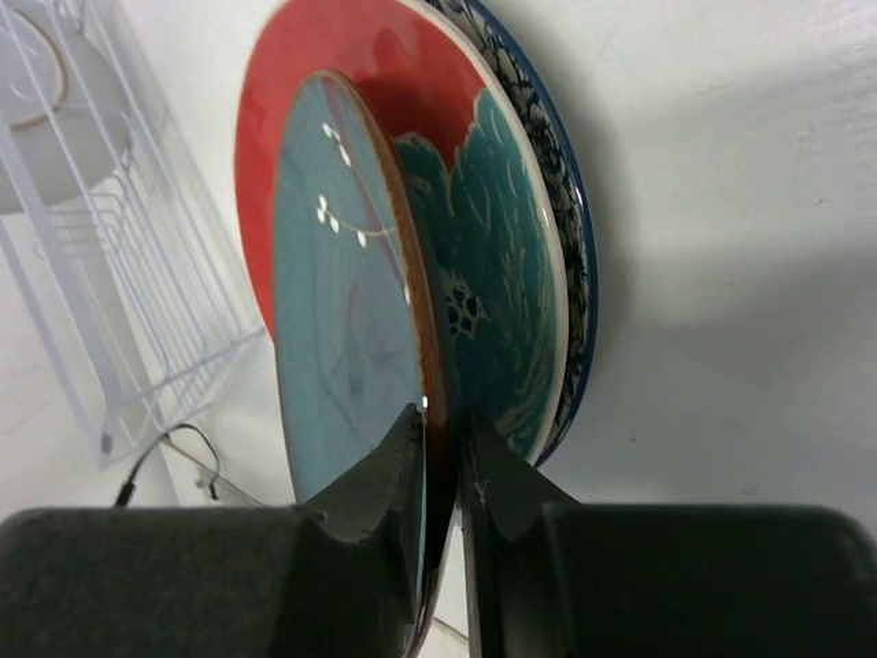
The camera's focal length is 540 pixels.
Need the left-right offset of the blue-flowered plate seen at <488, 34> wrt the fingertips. Should be 1.5 centimeters right.
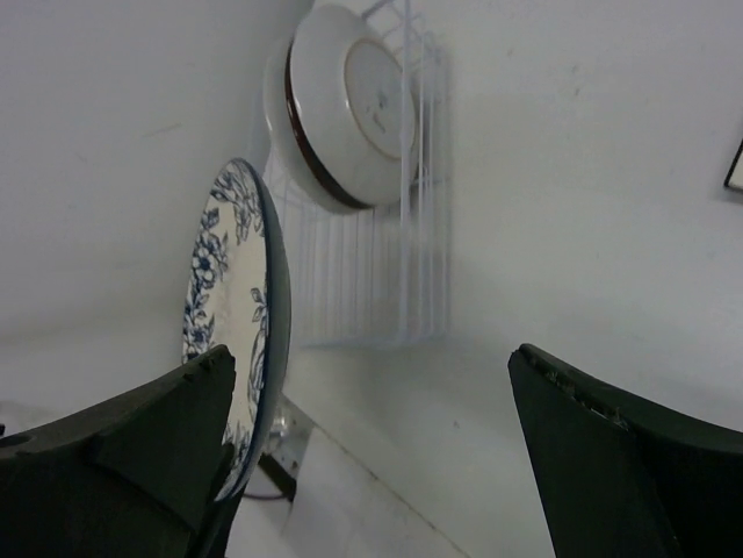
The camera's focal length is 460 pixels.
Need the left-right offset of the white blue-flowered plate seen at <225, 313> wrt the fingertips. Should be 9.8 centimeters left.
